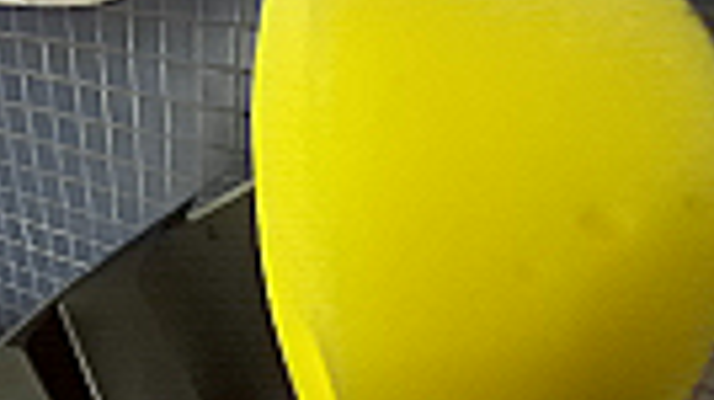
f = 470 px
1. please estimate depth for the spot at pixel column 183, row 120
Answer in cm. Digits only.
60.0
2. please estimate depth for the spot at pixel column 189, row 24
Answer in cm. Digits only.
55.5
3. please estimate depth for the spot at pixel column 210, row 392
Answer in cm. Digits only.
33.6
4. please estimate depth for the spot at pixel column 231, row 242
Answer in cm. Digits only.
29.3
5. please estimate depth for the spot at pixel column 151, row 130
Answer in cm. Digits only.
62.3
